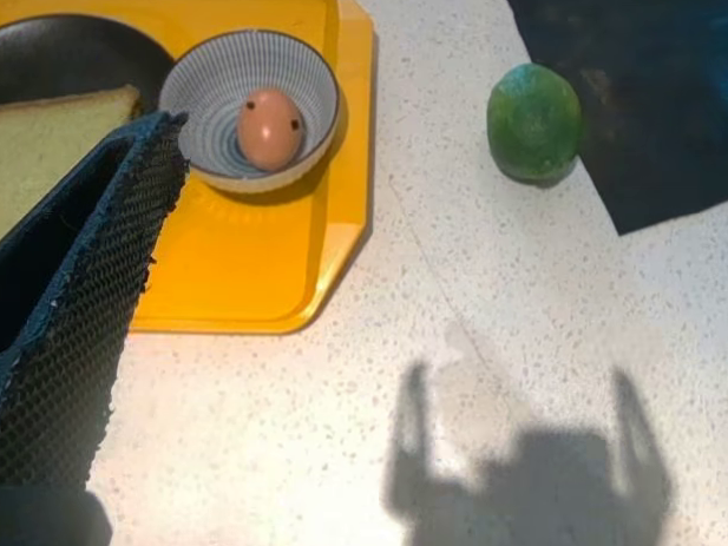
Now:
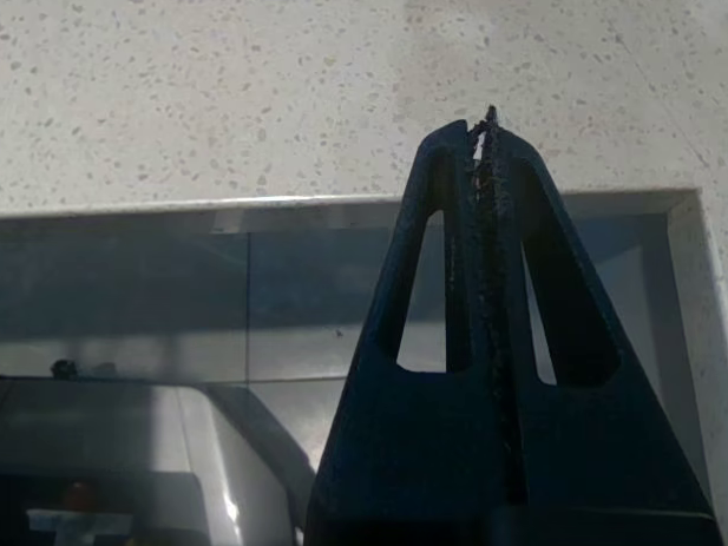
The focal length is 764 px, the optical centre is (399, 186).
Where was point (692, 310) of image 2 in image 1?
out of view
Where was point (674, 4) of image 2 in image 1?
[616, 501]
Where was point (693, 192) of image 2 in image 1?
out of view
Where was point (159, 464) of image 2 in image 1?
out of view
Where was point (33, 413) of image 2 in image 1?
out of view
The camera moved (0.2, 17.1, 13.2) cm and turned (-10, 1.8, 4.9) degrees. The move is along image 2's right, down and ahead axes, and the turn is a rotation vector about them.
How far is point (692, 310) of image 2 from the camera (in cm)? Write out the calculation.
Match in image 1: out of view, so can't triangulate
Estimated depth ≈ 30.7 cm
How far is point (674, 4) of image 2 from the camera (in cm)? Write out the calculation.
Match in image 1: (616, 501)
Lens distortion: small
Without the rotation = (616, 501) rotated by (10, -1.8, -4.9) degrees = (599, 335)
Parallax in y = 335 − 4 = 331 px
Pixels from centre = 335 − 186 = 149 px
Depth = (focal length × move down − pixels from centre × move ahead) ÷ parallax = (764 × 17.1 − 149 × 13.2) ÷ 331 = (13064.4 − 1966.8) ÷ 331 = 11097.6 ÷ 331 = 33.5 cm
